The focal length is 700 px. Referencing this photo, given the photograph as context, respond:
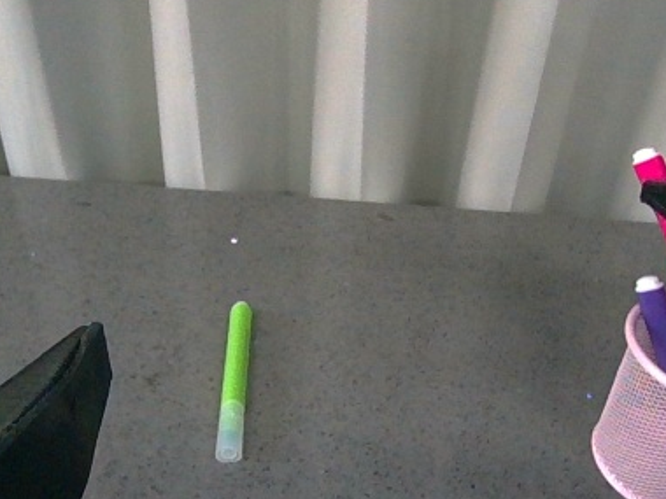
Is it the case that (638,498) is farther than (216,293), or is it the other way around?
(216,293)

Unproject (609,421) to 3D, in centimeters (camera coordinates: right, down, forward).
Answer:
(16.4, 10.2, 42.4)

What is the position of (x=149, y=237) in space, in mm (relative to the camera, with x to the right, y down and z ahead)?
(-161, -11, 612)

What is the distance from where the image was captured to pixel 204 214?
64.7cm

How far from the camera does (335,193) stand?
681 millimetres

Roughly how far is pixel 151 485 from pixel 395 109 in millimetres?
377

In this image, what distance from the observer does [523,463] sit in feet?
1.433

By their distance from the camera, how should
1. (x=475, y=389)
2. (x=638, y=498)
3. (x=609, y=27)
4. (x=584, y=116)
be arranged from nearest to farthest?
(x=638, y=498), (x=475, y=389), (x=609, y=27), (x=584, y=116)

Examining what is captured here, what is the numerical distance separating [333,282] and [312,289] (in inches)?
0.81

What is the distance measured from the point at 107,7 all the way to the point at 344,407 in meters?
0.416

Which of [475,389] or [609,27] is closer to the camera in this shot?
[475,389]

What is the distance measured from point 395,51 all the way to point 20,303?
1.194 ft

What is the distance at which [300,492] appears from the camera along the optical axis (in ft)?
1.340

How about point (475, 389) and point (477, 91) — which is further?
point (477, 91)

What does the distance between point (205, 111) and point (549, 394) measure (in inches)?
14.71

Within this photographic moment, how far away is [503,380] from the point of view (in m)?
0.494

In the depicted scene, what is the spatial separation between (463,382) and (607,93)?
1.070 ft

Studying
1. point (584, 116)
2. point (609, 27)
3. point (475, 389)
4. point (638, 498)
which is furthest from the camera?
point (584, 116)

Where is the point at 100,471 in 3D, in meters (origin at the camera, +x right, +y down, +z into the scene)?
(-0.135, 0.129, 0.411)

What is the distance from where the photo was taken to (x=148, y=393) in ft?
1.520

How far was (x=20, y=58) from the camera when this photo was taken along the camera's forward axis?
0.604 meters

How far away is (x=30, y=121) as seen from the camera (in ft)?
2.121

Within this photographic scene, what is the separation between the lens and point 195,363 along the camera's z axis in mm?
489
